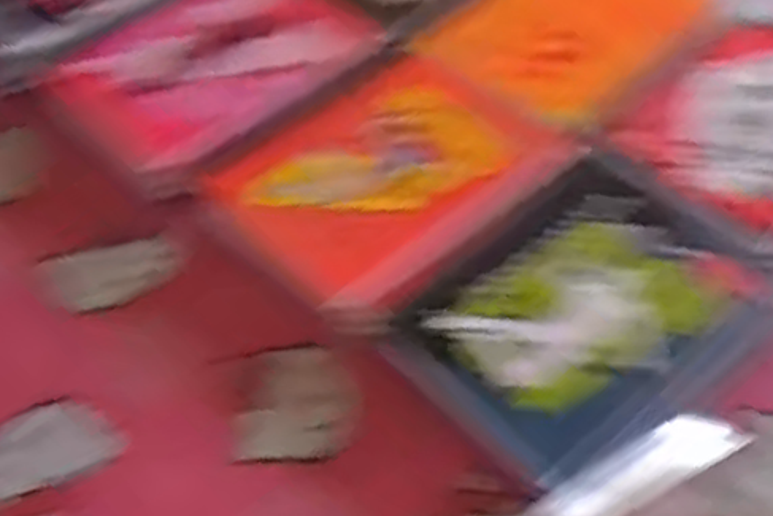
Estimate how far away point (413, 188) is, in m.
0.72
